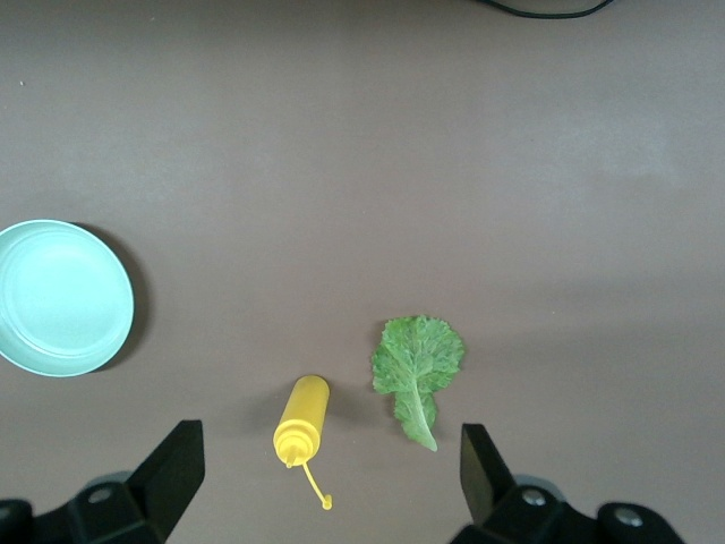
### Looking at this photo, what's the depth of the surface at <566, 299>?
About 56.1 centimeters from the camera.

### Can you tell how far the surface at <658, 58> is from the camera?
I'd estimate 52.1 centimeters.

### The surface at <151, 68> is how far from the camera?
The surface at <151, 68> sits about 52.4 centimeters away.

### Identify the one closer to the camera: the surface at <175, 358> or the surface at <501, 475>.
That's the surface at <501, 475>.

### How far from the camera would you say the surface at <154, 88> is?
The camera is 52.7 centimeters from the surface at <154, 88>.

